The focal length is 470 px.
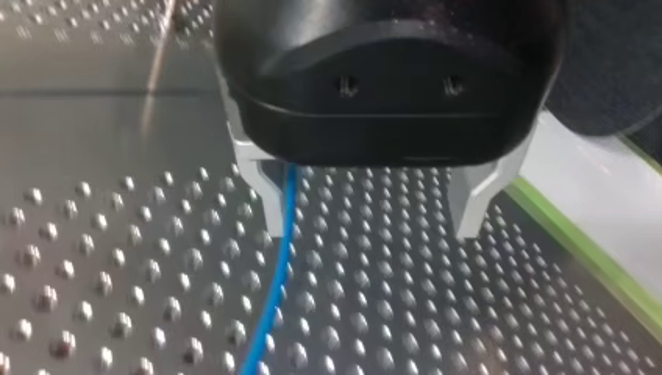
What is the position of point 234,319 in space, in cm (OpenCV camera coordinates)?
(-4.3, 5.0, 20.4)

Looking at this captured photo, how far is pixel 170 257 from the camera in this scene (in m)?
0.212

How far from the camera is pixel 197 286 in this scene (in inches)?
8.16

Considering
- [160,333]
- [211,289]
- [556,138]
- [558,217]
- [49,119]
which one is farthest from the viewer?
[556,138]

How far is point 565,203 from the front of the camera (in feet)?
1.722

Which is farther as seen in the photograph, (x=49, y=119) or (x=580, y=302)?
(x=580, y=302)

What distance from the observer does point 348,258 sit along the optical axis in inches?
10.29

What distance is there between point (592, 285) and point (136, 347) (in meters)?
0.322

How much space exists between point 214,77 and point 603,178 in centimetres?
47.2

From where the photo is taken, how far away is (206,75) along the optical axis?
1.077 feet

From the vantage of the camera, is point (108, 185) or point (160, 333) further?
point (108, 185)

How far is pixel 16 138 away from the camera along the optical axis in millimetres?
220

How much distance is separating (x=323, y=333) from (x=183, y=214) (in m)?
0.089

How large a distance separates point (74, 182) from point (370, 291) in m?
0.153

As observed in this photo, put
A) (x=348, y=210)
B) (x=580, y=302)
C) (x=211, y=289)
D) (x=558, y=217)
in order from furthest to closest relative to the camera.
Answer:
1. (x=558, y=217)
2. (x=580, y=302)
3. (x=348, y=210)
4. (x=211, y=289)

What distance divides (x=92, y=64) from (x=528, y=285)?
0.308 m

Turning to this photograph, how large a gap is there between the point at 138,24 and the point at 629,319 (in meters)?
0.412

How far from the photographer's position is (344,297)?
9.44 inches

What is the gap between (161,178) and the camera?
242 mm

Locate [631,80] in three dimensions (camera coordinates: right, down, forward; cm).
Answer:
(34.9, -14.4, 56.2)

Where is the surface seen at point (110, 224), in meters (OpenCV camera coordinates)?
(-0.100, 0.010, 0.210)

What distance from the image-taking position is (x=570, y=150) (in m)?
0.605

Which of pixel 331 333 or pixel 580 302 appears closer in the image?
pixel 331 333
